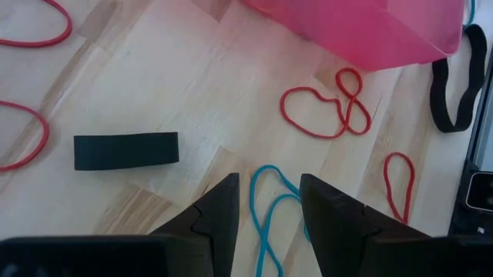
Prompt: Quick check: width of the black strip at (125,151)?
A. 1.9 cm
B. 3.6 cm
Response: A

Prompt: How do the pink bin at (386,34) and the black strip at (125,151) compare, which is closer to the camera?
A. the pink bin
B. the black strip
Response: B

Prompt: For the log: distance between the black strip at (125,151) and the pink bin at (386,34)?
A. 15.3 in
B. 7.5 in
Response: B

